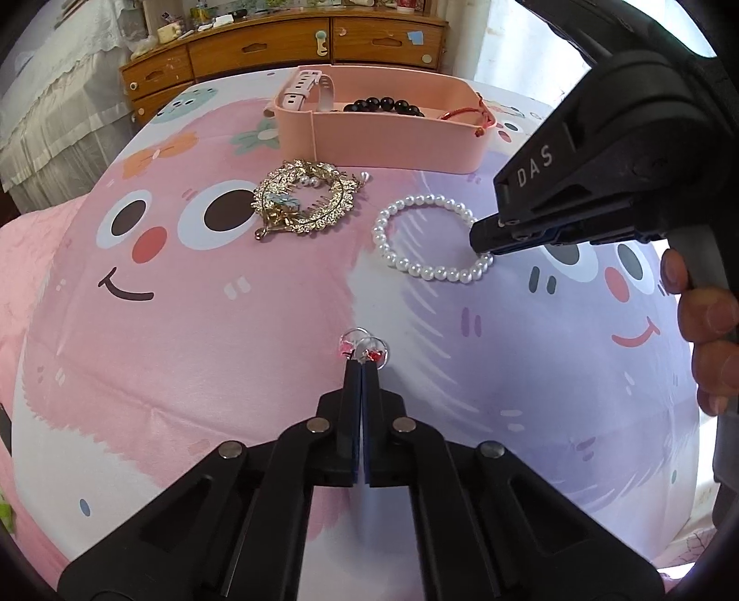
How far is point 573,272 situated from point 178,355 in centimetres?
26.3

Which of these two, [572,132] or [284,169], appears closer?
[572,132]

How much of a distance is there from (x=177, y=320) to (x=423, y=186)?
189mm

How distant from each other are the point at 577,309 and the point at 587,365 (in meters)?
0.039

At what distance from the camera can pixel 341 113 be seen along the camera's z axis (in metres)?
0.164

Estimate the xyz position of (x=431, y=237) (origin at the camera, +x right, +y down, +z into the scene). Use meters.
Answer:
(0.043, -0.033, 0.173)

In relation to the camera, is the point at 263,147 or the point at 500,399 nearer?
the point at 500,399

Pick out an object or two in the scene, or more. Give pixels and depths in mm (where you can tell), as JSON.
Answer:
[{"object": "pink box", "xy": [393, 139], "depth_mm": 183}, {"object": "bracelet", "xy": [397, 227]}, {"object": "wooden dresser", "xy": [259, 46]}]

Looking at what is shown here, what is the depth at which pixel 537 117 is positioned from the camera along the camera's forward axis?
1.001 feet

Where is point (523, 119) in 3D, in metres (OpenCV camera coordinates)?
(0.219, -0.233, 0.291)

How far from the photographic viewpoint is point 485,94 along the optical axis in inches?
12.78

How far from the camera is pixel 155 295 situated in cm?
14.7

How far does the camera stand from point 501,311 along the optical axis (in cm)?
14.9

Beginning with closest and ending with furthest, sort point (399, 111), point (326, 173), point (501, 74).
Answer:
point (326, 173) → point (399, 111) → point (501, 74)

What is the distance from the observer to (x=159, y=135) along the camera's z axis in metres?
0.253

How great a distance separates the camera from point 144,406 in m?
0.113

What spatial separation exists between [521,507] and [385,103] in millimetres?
316

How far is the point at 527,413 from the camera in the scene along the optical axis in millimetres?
121
